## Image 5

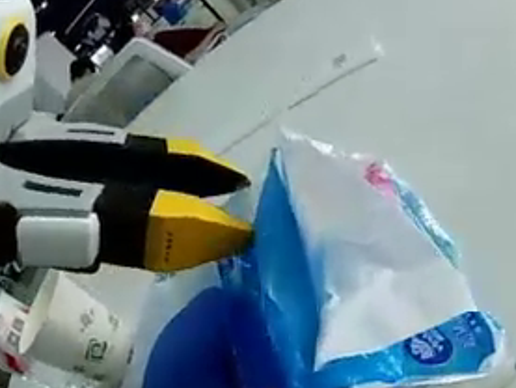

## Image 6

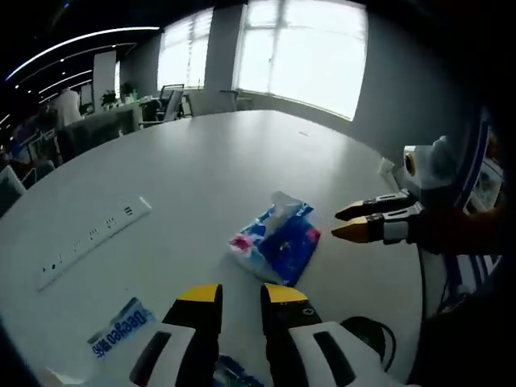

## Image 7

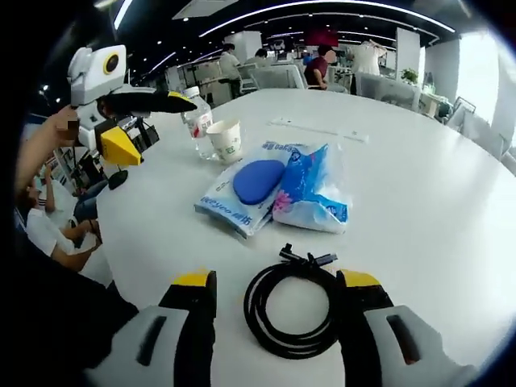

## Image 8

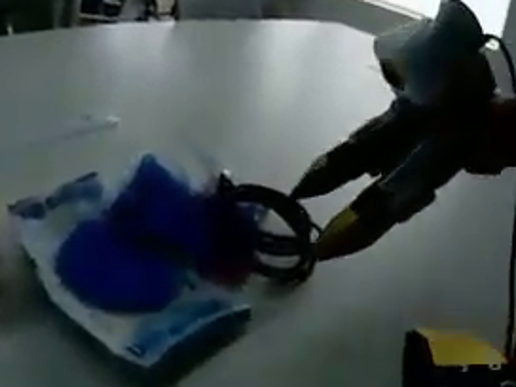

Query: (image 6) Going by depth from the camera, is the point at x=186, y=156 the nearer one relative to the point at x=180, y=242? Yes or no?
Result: No.
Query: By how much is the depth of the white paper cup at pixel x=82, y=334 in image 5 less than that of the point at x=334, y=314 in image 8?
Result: 0.071 metres.
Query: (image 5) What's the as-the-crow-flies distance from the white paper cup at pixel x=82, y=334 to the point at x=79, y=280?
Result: 0.310 metres.
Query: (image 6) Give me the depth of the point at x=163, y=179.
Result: 0.362 metres.
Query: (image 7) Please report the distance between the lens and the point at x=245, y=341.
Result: 0.136 metres.
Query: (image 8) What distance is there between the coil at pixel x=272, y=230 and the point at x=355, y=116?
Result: 0.336 metres.
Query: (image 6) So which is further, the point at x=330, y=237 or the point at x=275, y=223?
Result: The point at x=330, y=237.
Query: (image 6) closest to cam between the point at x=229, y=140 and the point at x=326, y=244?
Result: The point at x=326, y=244.
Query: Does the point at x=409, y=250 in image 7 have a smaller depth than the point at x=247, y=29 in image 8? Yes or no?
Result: Yes.
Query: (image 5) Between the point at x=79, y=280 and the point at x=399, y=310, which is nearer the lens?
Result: The point at x=399, y=310.
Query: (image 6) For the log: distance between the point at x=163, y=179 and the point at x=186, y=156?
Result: 0.120 metres.
